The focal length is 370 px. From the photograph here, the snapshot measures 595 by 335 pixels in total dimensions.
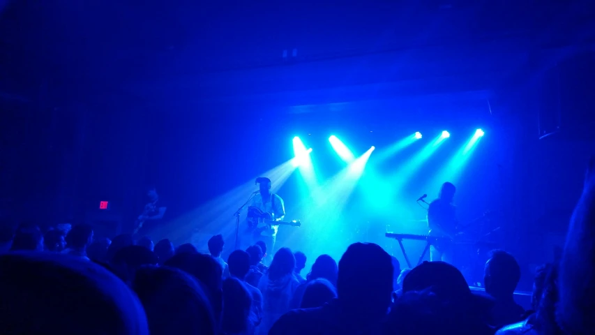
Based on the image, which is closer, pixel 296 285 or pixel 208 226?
pixel 296 285

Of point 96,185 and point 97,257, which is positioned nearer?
point 97,257

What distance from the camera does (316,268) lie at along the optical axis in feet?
15.0

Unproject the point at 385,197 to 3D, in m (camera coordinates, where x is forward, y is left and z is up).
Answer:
(15.38, -3.68, -1.27)

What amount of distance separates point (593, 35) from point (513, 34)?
57.5 inches

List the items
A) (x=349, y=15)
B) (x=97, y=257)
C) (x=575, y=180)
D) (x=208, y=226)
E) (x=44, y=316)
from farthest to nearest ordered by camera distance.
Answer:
(x=208, y=226) → (x=575, y=180) → (x=349, y=15) → (x=97, y=257) → (x=44, y=316)

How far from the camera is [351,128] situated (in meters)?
14.3

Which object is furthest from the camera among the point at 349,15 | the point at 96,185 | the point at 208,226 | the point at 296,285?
the point at 208,226

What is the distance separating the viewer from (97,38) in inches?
359

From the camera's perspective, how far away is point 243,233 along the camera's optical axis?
9.69m

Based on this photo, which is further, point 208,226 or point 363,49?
point 208,226

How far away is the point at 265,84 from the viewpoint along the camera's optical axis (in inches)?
451

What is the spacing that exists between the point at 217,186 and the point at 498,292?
13.1 metres

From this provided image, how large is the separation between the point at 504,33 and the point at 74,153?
1246 centimetres

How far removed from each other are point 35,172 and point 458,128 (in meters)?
13.6

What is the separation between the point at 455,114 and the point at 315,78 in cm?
536

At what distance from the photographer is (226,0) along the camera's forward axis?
7.36 metres

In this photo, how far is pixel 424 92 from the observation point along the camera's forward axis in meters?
11.4

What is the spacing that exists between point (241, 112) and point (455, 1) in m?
8.95

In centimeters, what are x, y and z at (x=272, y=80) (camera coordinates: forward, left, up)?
(1116, 76, 264)

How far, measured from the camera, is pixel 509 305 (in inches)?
134

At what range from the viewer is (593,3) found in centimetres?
666

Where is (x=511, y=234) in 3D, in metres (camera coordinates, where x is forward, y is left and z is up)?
(10.23, -5.96, -1.87)
